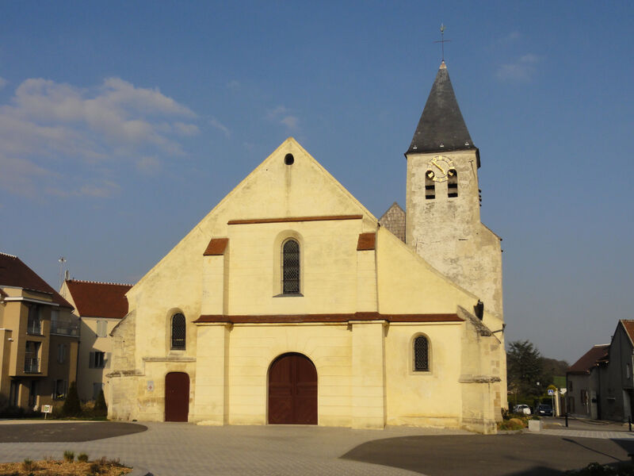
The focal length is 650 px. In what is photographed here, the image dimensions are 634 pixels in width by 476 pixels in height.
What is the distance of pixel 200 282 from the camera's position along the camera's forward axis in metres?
26.7

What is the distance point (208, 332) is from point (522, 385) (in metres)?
62.9

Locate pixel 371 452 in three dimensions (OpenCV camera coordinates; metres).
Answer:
(1.45, 5.73, 17.41)

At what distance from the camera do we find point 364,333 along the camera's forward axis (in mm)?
24031

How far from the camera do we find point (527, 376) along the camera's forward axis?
3103 inches

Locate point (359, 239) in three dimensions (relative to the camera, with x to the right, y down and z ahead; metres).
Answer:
(1.65, 0.08, 25.39)

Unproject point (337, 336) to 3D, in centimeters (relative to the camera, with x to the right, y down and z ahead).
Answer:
(77, 376, 2483)

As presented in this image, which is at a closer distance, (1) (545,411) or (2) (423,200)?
(2) (423,200)

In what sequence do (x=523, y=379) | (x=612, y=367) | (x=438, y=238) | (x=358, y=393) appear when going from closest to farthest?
(x=358, y=393)
(x=438, y=238)
(x=612, y=367)
(x=523, y=379)

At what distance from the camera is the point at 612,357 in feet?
152

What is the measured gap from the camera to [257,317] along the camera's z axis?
25453 mm

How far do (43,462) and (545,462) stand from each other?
11526mm

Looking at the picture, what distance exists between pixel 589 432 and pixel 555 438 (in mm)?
4741

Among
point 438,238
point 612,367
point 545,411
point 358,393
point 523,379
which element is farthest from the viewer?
point 523,379

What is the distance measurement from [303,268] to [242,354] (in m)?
4.12

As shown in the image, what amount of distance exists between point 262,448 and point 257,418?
718cm

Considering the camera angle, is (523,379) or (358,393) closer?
(358,393)

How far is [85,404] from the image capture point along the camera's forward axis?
37.2 metres

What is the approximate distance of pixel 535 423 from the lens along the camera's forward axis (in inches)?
989

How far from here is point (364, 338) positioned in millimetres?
24000

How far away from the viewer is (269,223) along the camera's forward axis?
1037 inches

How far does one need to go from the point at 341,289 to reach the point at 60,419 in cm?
1348

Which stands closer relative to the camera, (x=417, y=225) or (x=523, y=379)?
(x=417, y=225)
